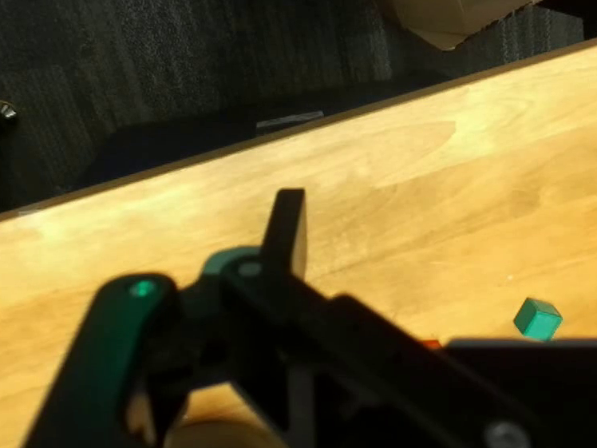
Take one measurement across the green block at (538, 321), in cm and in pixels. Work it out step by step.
Real size ≈ 4.8 cm
Edge pixels: (519, 309), (556, 332)
Size in pixels = √((556 − 519)² + (332 − 309)²) = 44 px
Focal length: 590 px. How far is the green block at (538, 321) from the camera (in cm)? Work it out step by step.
Distance = focal length × real size ÷ size in pixels = 590 × 4.8 ÷ 44 = 64.4 cm
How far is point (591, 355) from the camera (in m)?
0.10
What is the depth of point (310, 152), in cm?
50.0
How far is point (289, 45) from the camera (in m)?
1.20
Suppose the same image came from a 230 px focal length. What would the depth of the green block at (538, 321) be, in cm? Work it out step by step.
Distance = focal length × real size ÷ size in pixels = 230 × 4.8 ÷ 44 = 25.1 cm
